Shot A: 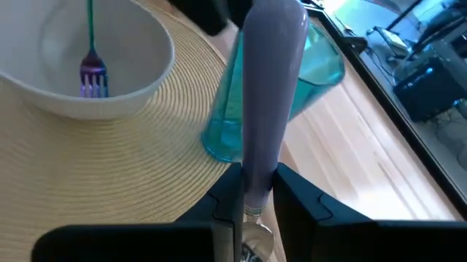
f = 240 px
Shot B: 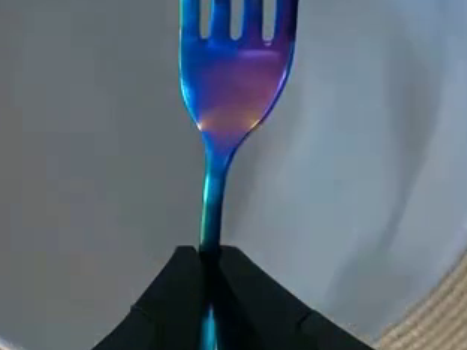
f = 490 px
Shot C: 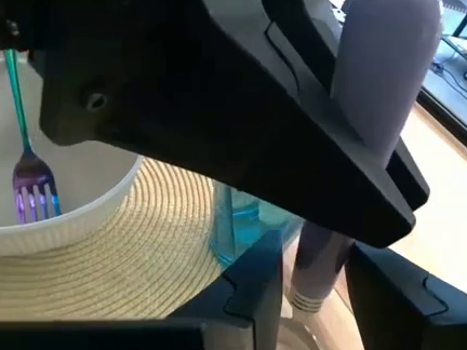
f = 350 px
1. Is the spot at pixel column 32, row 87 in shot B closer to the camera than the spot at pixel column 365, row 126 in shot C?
Nope.
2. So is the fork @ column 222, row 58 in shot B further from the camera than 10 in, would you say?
Nope.
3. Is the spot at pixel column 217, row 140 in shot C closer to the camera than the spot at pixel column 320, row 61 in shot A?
Yep.
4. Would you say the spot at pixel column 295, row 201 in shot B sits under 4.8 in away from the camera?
Nope.
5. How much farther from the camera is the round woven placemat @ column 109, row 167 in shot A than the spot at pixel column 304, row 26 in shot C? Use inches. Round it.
6 in.
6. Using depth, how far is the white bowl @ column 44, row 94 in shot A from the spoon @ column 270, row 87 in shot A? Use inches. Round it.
7 in.
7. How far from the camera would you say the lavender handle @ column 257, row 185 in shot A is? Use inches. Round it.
4 in.
